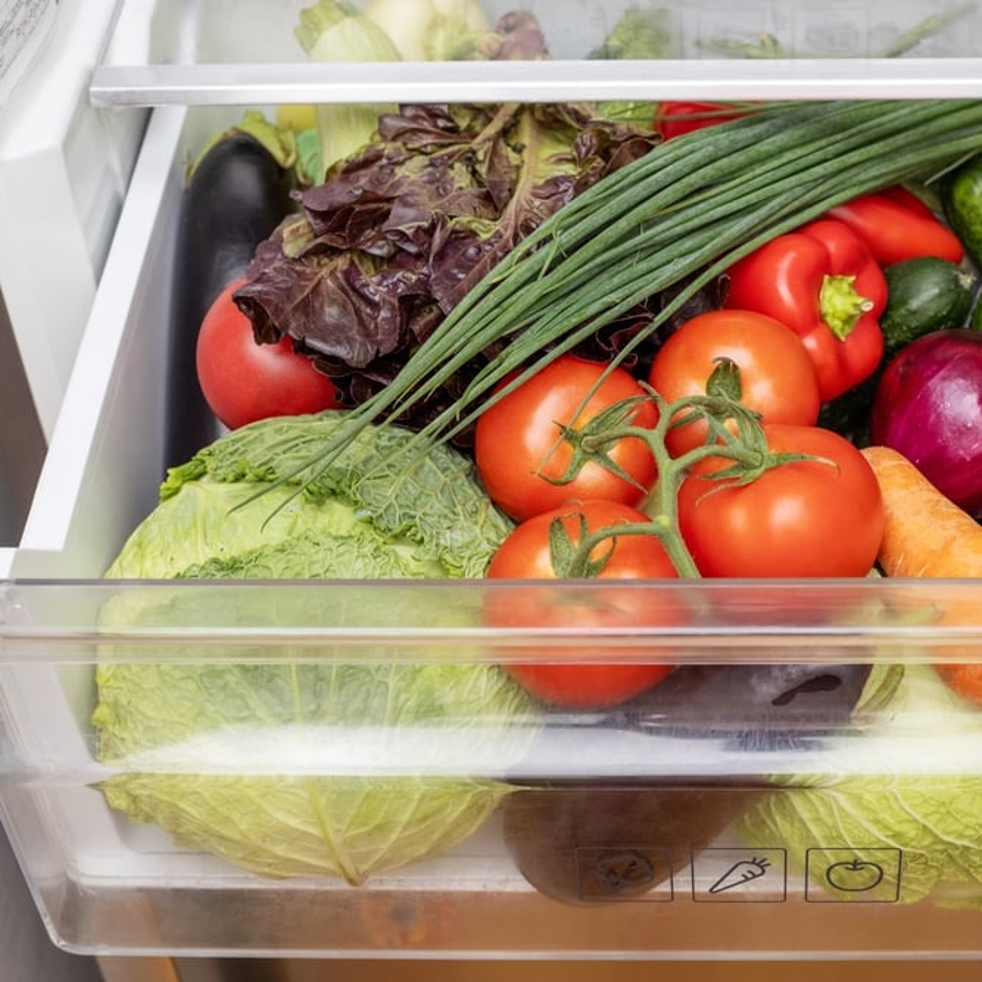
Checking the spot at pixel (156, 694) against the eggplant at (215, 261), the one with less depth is the spot at pixel (156, 694).
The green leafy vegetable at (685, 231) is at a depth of 79.8 centimetres.
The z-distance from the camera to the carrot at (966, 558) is 76.6 centimetres.
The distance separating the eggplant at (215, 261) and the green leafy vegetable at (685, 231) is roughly 19.0 centimetres.
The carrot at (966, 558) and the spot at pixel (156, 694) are 28.6 centimetres apart.
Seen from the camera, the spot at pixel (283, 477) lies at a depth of 73.7 centimetres.
